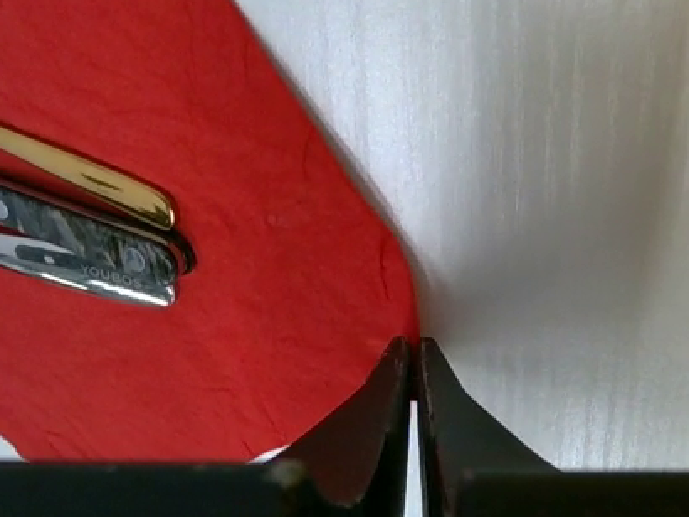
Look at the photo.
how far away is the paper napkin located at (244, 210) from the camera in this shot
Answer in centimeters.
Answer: 15.8 cm.
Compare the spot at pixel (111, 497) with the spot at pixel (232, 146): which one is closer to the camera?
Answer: The spot at pixel (111, 497).
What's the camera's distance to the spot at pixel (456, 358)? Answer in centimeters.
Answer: 15.0 cm.
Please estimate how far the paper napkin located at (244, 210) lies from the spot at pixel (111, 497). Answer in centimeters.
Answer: 12.6 cm.
